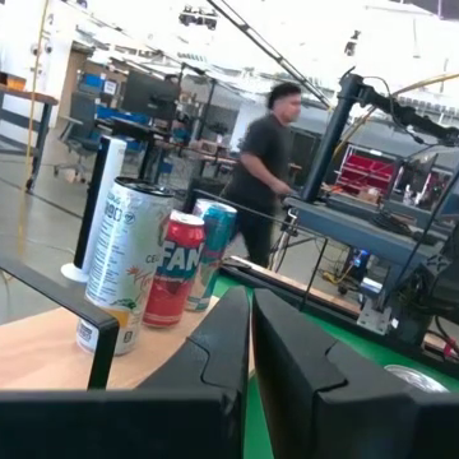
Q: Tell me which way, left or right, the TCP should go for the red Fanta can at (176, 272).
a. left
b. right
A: a
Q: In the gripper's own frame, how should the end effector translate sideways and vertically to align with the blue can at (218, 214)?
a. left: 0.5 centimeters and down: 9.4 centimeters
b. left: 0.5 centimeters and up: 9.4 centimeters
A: a
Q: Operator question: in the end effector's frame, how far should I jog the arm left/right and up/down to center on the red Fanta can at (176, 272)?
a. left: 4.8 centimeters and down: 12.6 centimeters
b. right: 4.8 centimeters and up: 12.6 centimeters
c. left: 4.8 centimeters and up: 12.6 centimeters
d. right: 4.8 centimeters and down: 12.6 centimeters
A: a
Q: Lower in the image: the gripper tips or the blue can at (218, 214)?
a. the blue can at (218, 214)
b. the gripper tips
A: b
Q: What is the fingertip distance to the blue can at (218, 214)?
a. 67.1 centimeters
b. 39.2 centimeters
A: b
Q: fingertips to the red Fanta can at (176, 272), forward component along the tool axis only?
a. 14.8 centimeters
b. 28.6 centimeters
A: b
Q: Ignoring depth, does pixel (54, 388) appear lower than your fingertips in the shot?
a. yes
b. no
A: a
